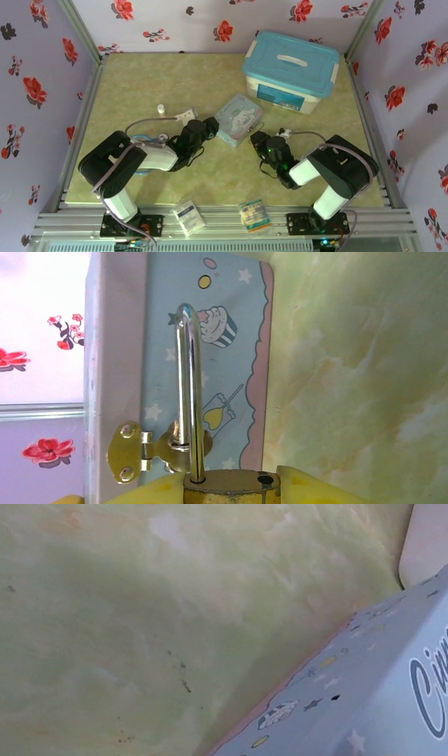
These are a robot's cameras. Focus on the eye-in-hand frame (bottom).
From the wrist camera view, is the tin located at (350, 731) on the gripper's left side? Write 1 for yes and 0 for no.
0
